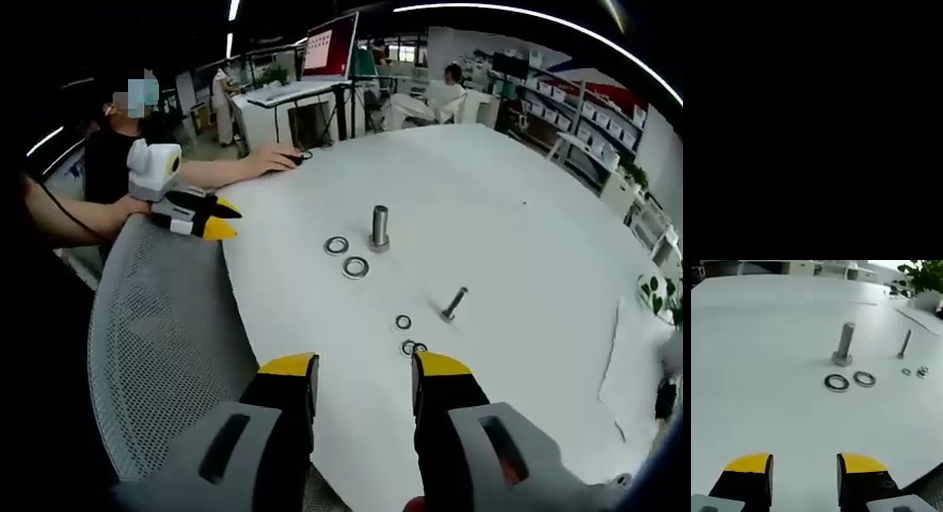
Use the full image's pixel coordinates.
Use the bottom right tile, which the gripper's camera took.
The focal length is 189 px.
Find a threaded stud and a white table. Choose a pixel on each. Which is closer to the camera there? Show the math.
Threaded stud: pixel (844, 344), depth: about 28.2 cm
White table: pixel (737, 333), depth: about 35.8 cm
Compare the depths: 28.2 < 35.8
Closer: threaded stud
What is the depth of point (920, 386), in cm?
27.4
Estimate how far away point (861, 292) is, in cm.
84.7
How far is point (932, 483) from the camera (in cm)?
14.3
